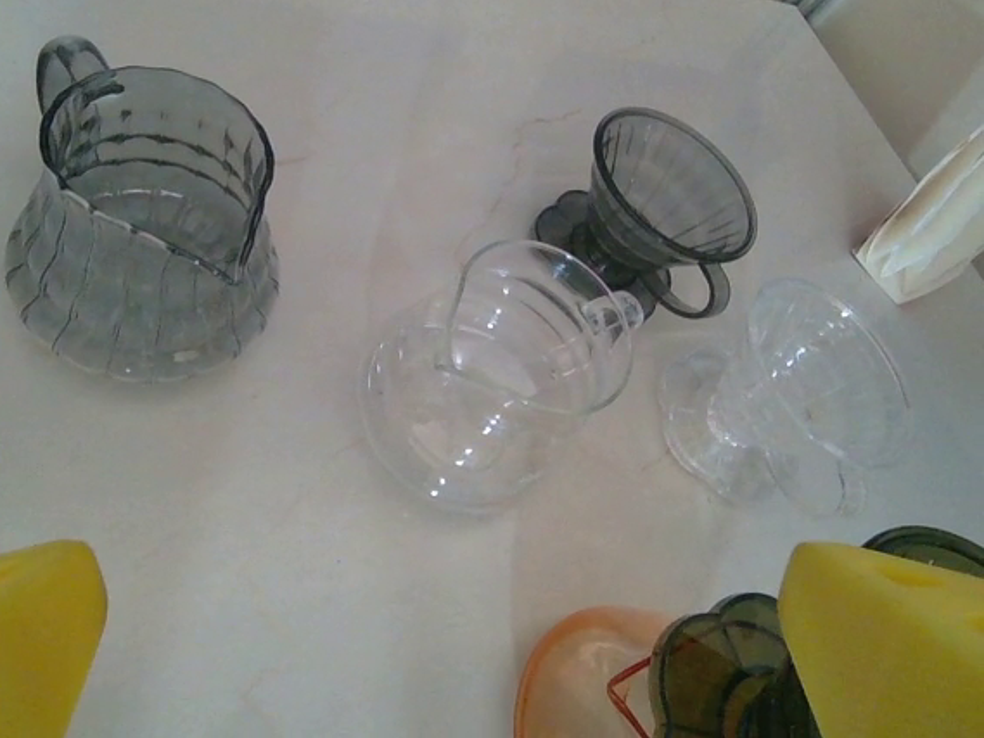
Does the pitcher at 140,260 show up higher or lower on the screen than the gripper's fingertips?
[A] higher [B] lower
[A]
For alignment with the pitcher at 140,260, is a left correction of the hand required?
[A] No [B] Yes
[B]
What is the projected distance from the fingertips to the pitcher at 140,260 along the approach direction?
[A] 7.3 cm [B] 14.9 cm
[B]
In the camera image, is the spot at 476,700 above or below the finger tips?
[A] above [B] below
[B]
